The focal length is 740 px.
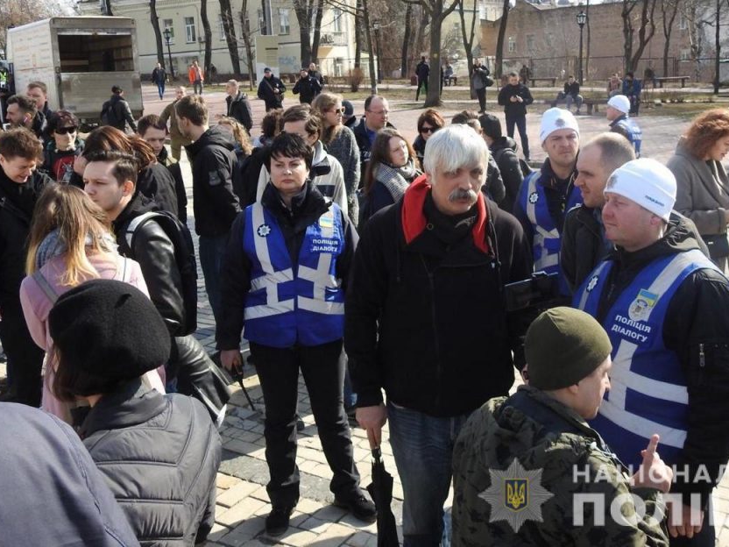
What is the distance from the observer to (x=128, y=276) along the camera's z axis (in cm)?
316

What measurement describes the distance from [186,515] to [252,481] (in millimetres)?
2576

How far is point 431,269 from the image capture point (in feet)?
9.40

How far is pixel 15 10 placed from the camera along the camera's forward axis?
206 ft

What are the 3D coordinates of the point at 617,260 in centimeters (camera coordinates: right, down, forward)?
(95, -5, 274)

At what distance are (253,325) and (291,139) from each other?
3.21ft

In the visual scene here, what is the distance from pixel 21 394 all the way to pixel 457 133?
364cm

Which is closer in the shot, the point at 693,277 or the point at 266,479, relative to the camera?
the point at 693,277

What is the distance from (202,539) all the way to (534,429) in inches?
80.1

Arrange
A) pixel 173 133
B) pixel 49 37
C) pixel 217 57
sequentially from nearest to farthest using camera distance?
pixel 173 133, pixel 49 37, pixel 217 57

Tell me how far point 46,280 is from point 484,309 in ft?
5.81

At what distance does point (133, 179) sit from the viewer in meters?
3.86

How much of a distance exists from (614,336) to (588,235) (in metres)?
0.94

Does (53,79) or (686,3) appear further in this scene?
(686,3)

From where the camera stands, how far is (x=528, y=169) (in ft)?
21.5

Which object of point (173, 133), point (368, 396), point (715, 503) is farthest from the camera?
point (173, 133)

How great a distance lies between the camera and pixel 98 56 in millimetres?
23925

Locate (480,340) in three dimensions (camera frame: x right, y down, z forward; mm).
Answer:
(460, 265, 2912)

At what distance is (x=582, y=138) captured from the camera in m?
19.1

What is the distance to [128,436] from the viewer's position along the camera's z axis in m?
1.91

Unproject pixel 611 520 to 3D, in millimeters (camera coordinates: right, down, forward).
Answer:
(610, 610, 1808)

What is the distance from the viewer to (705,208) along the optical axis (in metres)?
4.63

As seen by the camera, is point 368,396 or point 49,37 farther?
point 49,37
